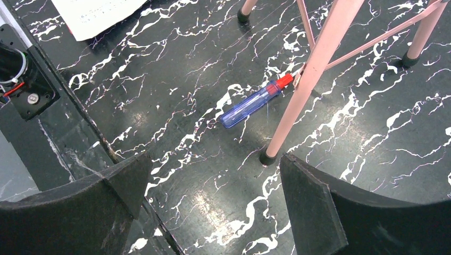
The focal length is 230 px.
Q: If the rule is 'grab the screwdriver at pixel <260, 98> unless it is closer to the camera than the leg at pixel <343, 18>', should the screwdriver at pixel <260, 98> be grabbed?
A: yes
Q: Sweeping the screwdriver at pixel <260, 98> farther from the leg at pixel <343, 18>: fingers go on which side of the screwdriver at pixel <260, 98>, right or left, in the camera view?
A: right
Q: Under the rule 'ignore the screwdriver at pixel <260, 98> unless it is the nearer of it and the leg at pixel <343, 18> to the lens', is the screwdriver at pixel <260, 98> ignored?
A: yes
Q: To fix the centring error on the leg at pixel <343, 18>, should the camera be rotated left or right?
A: right
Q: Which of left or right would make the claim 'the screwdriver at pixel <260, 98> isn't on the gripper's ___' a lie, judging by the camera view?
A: right
